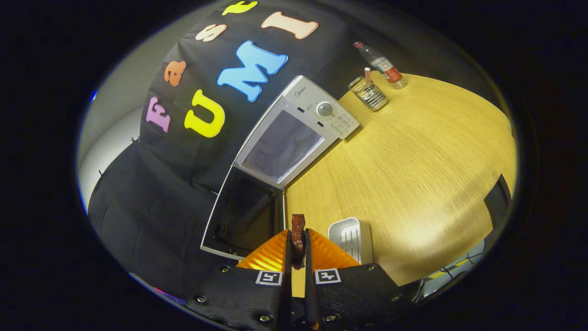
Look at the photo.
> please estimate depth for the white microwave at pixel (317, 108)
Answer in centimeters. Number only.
35.0
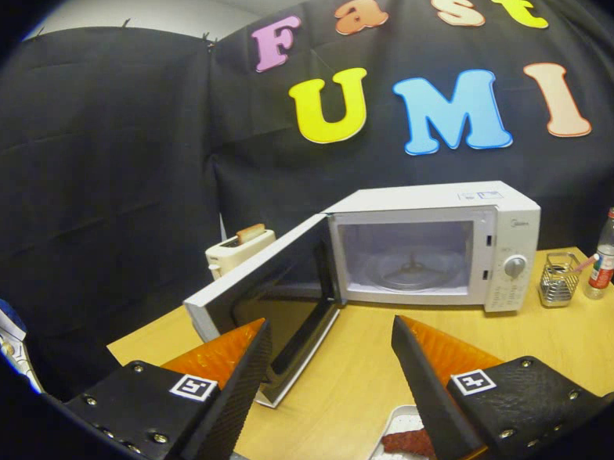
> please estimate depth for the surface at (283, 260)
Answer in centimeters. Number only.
34.7
